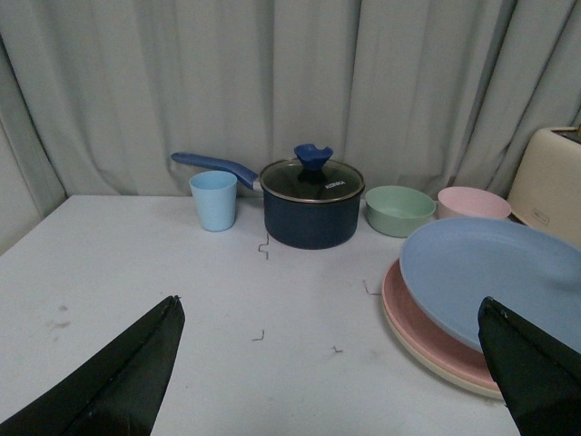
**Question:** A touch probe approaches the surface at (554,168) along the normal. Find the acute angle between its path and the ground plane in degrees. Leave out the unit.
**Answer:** 2

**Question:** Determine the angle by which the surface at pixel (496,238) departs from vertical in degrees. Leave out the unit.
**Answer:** 34

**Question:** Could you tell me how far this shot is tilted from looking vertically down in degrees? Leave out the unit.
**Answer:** 60

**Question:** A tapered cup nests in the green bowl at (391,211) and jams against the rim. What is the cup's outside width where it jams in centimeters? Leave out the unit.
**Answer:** 11

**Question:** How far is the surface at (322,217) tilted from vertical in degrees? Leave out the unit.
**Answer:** 9

